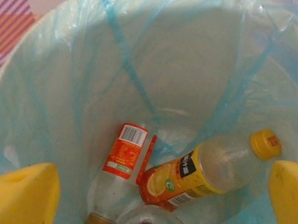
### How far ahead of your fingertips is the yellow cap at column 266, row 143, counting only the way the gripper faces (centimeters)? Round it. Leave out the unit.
15

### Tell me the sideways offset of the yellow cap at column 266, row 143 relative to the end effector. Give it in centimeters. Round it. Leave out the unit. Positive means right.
10

